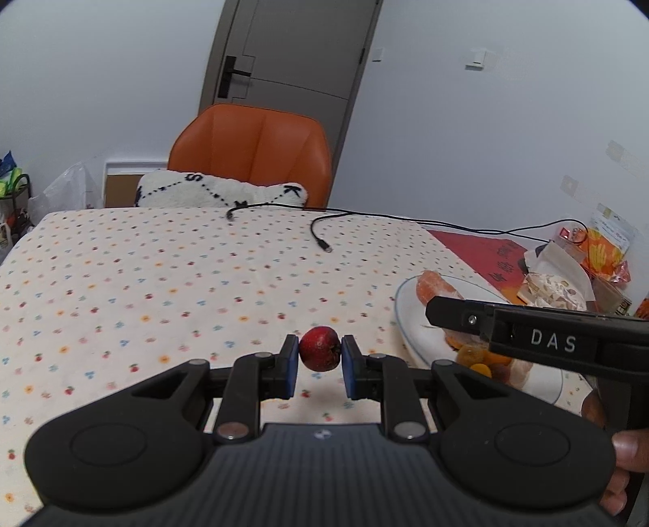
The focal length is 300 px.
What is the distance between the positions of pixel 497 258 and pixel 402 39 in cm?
134.1

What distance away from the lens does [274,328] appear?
0.871 feet

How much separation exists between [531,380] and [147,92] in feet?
5.79

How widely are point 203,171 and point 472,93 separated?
1037 millimetres

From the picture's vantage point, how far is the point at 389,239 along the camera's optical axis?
509mm

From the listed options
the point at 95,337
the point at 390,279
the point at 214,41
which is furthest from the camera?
the point at 214,41

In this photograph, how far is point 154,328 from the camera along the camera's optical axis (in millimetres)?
223

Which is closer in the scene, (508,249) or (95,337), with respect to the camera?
(95,337)

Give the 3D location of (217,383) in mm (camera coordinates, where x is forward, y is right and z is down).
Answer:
(92, -35, 38)

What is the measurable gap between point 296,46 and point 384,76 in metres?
0.52

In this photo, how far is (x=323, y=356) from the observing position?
0.15 meters

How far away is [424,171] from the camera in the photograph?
1220mm

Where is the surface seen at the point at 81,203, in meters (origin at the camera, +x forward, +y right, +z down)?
(1.056, -1.134, -0.318)

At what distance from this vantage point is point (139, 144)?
1.28 m

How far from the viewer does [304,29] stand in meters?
1.27

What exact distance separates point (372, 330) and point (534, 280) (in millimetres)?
351

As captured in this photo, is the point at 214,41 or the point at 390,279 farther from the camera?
the point at 214,41

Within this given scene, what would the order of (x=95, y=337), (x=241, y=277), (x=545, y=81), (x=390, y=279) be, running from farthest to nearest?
(x=545, y=81), (x=390, y=279), (x=241, y=277), (x=95, y=337)

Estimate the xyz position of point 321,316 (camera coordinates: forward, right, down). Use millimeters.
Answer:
(296, -1, 45)

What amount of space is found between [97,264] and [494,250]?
795 millimetres

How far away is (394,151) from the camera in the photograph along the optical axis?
137.5cm

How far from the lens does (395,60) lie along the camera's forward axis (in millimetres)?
1290

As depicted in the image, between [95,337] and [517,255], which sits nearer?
[95,337]
